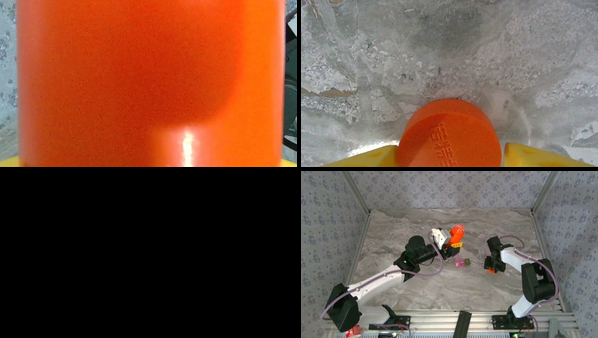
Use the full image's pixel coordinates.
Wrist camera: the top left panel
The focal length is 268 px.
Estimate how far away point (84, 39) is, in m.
0.046
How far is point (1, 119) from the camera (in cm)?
62.2
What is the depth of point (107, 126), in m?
0.045
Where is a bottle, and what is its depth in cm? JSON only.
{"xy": [150, 65], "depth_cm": 4.4}
